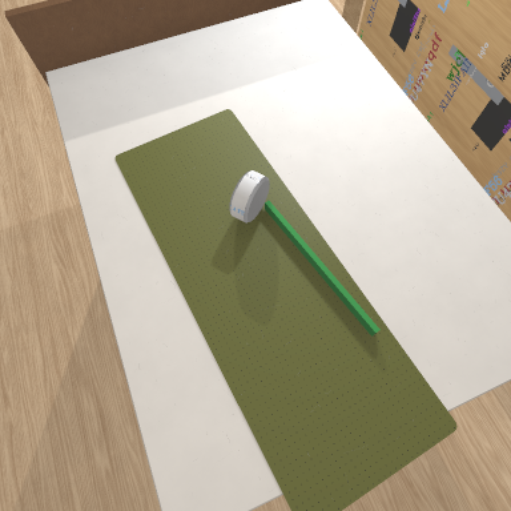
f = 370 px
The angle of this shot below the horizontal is 65°.
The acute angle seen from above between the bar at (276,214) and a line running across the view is 55°.
